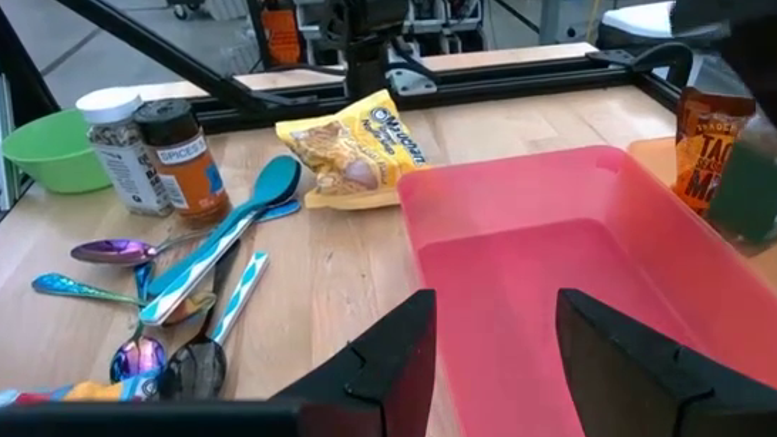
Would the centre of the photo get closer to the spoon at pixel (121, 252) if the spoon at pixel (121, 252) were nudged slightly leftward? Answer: no
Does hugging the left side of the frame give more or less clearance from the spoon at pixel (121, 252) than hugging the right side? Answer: less
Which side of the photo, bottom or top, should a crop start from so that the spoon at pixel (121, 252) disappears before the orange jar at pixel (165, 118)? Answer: bottom
